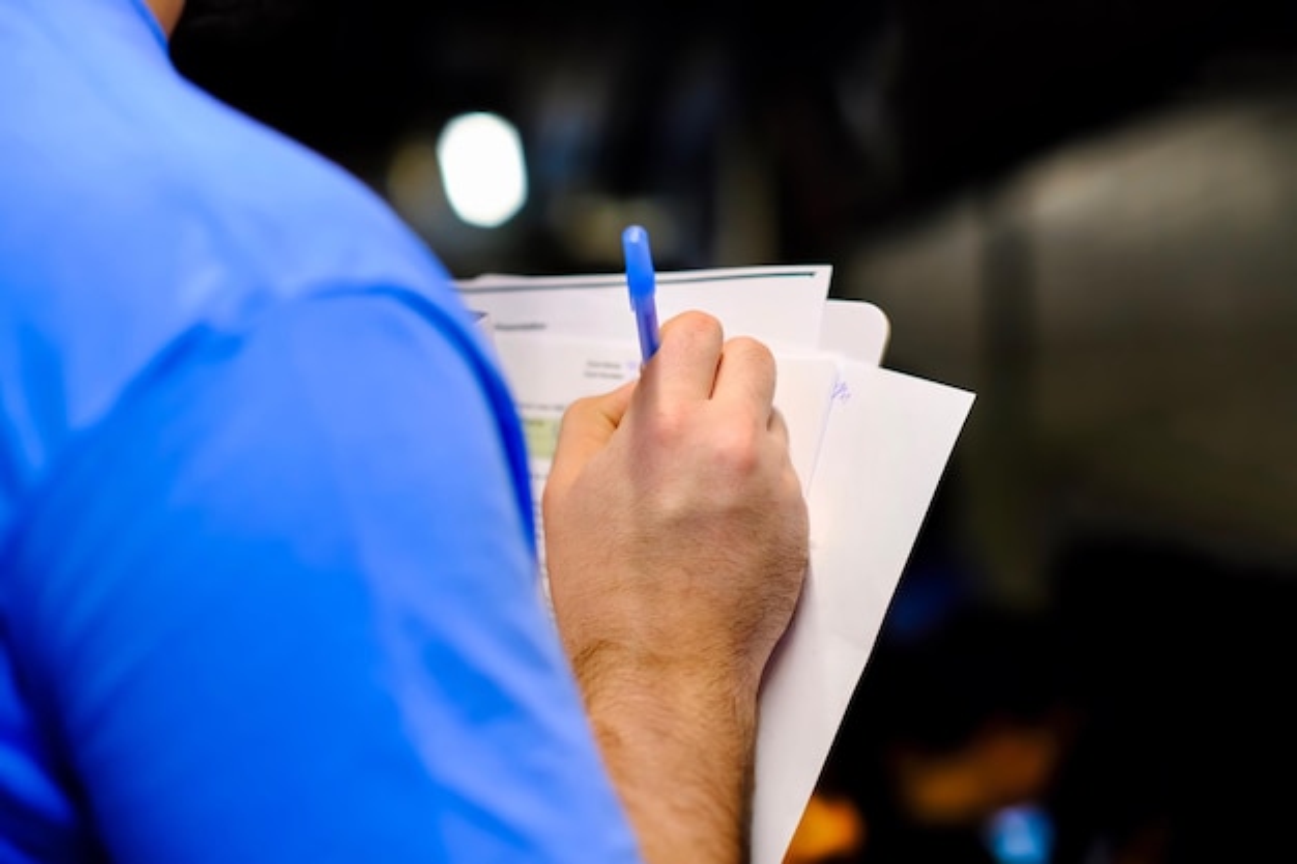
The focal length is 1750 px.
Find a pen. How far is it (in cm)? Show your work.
Position in the image: (641, 286)
Endpoints: (632, 226), (647, 361)
Size in pixels = √((647 - 632)² + (361 - 226)²) = 136 px
Physical size ≈ 6.0 cm
Depth = focal length × physical size / size in pixels = 1750 × 6.0 / 136 = 77.2 cm
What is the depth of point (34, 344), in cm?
55.2
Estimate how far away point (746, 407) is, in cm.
78.2
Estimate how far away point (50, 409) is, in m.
0.543
